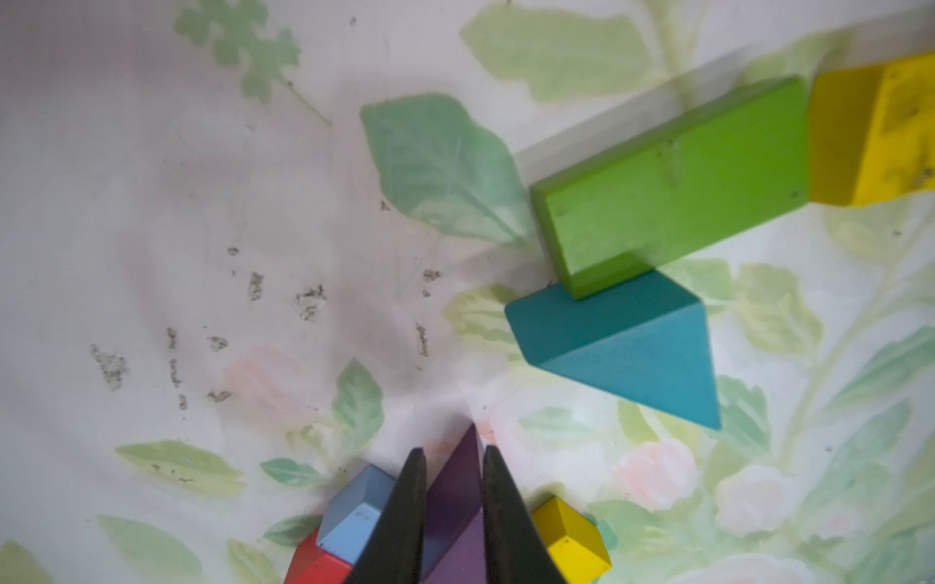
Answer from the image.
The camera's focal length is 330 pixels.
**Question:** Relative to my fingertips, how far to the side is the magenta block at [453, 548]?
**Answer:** Something like 0.1cm left.

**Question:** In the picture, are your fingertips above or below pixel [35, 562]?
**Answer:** In the picture, the fingertips are above pixel [35, 562].

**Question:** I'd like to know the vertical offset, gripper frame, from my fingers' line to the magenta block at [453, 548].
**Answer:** Roughly 1.1cm down.

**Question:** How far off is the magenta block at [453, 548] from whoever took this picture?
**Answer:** Roughly 8.8cm from the viewpoint.

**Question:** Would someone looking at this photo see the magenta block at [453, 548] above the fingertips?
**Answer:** No.

